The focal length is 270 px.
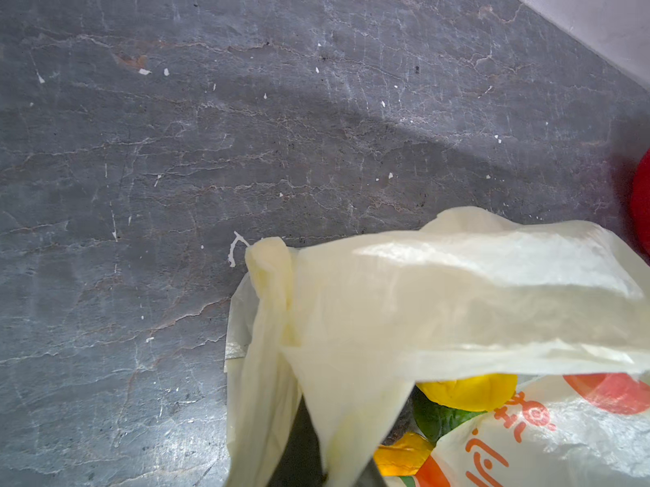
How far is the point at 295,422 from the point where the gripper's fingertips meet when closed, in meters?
0.024

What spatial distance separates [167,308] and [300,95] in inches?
7.58

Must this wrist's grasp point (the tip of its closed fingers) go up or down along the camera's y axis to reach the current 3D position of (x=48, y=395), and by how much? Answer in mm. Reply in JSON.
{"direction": "down", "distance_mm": 37}

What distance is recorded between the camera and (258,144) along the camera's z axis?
0.222 metres

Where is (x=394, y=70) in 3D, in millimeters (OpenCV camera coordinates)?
(73, -170, 280)

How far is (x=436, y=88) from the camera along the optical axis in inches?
11.79

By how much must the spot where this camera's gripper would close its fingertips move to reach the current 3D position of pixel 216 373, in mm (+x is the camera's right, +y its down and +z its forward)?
(-77, 39, 104)

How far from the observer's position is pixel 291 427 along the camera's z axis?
7.3cm

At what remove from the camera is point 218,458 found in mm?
196

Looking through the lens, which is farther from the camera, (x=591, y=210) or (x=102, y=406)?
(x=591, y=210)

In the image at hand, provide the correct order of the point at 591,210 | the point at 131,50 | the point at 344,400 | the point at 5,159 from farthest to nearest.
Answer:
1. the point at 591,210
2. the point at 131,50
3. the point at 5,159
4. the point at 344,400

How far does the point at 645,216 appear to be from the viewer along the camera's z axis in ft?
1.309

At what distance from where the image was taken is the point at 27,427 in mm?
163

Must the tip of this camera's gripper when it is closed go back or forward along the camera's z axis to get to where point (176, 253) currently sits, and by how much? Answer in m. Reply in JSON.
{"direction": "forward", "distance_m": 0.100}

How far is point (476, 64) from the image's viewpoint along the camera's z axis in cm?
32.8

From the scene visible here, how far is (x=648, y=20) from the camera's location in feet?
1.352

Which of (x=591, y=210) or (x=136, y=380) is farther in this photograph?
(x=591, y=210)

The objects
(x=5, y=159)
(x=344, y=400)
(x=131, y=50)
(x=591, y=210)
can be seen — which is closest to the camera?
(x=344, y=400)

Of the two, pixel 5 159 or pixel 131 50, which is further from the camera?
pixel 131 50

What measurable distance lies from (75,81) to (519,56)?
19.32 inches

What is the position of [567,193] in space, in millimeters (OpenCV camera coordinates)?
(338, -66, 374)

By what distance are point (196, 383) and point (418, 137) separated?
0.937ft

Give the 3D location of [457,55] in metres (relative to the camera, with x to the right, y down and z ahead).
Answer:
(0.159, -0.210, 0.316)

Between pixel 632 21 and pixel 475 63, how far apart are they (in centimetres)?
34.2

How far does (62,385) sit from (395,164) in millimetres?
294

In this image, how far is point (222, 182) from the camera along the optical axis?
0.210 meters

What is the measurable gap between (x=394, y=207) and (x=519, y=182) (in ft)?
0.639
